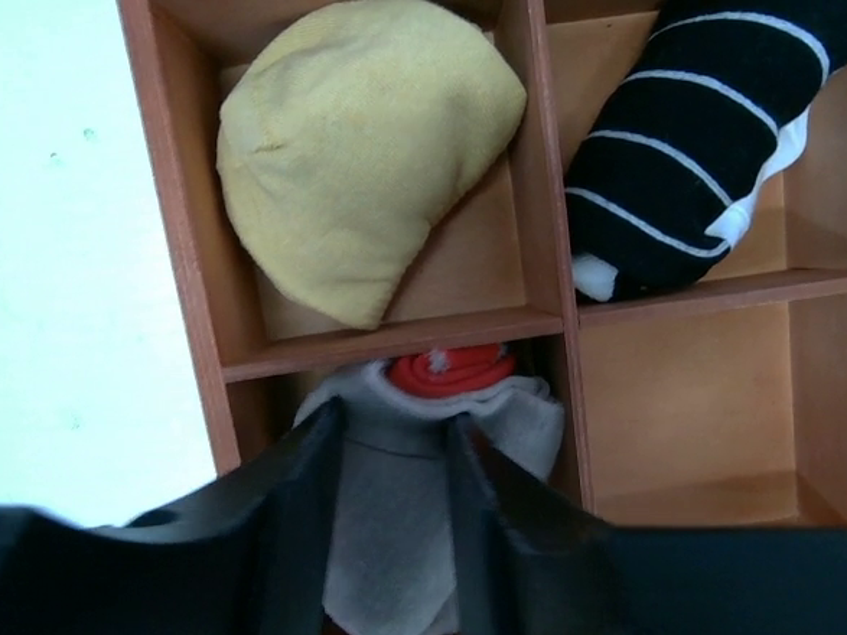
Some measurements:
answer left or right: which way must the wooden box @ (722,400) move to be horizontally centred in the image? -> left
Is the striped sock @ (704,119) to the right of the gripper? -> yep
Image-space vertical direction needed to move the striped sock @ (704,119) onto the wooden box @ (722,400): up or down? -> down
